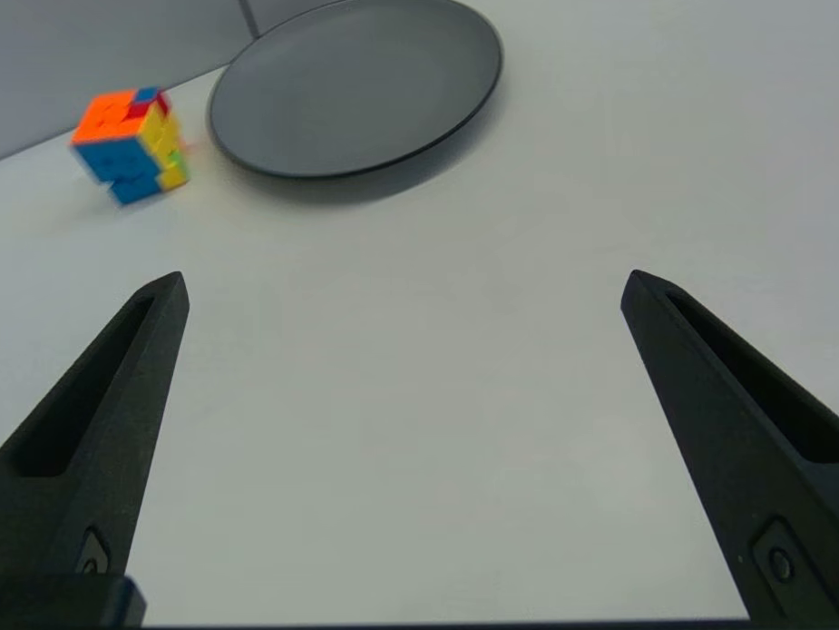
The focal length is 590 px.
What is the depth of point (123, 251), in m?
0.41
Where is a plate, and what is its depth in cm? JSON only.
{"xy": [356, 83], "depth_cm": 45.7}
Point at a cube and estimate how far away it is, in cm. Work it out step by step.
Location: (131, 142)
Endpoints: (110, 93), (145, 198)
Apparent size = √((145 - 110)² + (198 - 93)²) = 111 px
Actual size ≈ 7.9 cm
Distance from the camera = focal length × actual size / apparent size = 590 × 7.9 / 111 = 42.0 cm
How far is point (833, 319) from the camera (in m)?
0.28
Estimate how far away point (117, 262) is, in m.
0.41
